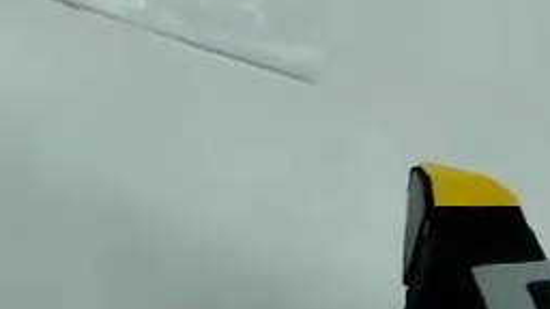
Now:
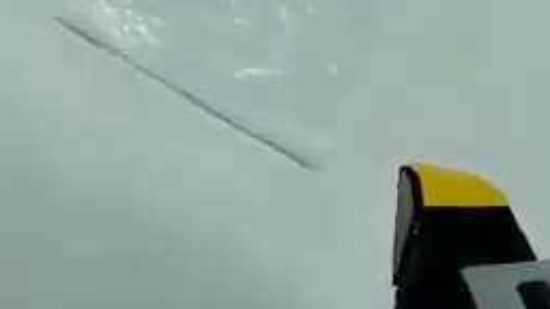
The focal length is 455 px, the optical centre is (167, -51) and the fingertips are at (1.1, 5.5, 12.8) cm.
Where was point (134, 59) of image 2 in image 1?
[116, 13]
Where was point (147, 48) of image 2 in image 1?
[127, 3]
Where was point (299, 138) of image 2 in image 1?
[288, 56]
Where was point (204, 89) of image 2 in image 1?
[188, 29]
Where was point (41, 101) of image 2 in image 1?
[33, 67]
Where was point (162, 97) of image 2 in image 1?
[148, 41]
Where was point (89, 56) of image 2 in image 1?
[70, 19]
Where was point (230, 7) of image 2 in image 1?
out of view
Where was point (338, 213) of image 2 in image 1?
[339, 119]
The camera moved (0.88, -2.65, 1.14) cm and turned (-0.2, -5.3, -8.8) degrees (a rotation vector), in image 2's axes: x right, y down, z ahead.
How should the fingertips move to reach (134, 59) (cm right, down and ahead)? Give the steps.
In image 1: (116, 13)
Lens distortion: small
With the camera's turn undone = (116, 13) rotated by (0.2, 5.3, 8.8) degrees = (149, 6)
Disparity in y = 6 - 59 = -53 px
Pixels from centre = 6 - (-51) = 57 px
Depth = (focal length × move down - pixels from centre × move ahead) / disparity = (455 × (-2.65) - 57 × 1.14) / (-53) = (-1205.75 - 64.98) / (-53) = -1270.73 / (-53) = 24.0 cm
Right of the camera ≈ -1.8 cm
Down from the camera ≈ 6.0 cm
Offset = (right, down, depth) - fingertips = (-1.8, 6.0, 24.0) - (1.1, 5.5, 12.8) = (-2.9, 0.5, 11.2) cm
Is that point where the fingertips would close? no
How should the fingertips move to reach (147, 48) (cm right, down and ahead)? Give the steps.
In image 1: (127, 3)
Lens distortion: small
With the camera's turn undone = (127, 3) rotated by (0.2, 5.3, 8.8) degrees = (161, -2)
Disparity in y = -2 - 48 = -50 px
Pixels from centre = -2 - (-51) = 49 px
Depth = (focal length × move down - pixels from centre × move ahead) / disparity = (455 × (-2.65) - 49 × 1.14) / (-50) = (-1205.75 - 55.86) / (-50) = -1261.61 / (-50) = 25.2 cm
Right of the camera = (x - centre x) × depth / focal length = (147 - 167) × 25.2 / 455 = -1.1 cm
Down from the camera = (y - centre y) × depth / focal length = (48 - (-51)) × 25.2 / 455 = 5.5 cm
Offset = (right, down, depth) - fingertips = (-1.1, 5.5, 25.2) - (1.1, 5.5, 12.8) = (-2.2, 0.0, 12.4) cm
Is that point where the fingertips would close? no
